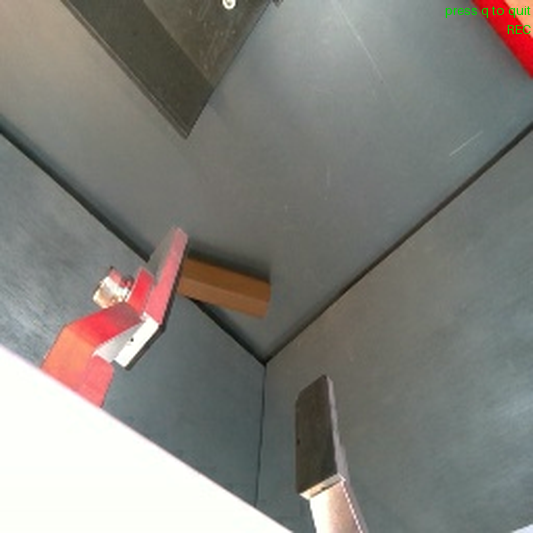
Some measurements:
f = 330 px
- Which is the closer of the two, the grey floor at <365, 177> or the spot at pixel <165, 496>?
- Looks like the spot at pixel <165, 496>.
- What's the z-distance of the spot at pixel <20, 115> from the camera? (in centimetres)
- Depth: 27.8 cm.
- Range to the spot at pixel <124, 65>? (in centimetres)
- Depth: 22.7 cm.
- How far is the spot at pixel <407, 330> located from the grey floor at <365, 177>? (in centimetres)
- That's roughly 12.0 cm.
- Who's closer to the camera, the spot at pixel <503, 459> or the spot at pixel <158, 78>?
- The spot at pixel <158, 78>, I think.
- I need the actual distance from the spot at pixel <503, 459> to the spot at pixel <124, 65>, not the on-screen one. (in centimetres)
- Best guess: 38.2 cm.
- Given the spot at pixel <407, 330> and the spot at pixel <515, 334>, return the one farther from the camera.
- The spot at pixel <407, 330> is the farther one.
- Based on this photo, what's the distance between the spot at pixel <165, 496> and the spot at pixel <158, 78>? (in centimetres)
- My estimate is 22.7 cm.
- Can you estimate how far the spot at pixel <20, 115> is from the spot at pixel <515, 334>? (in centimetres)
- It comes to 44.8 cm.
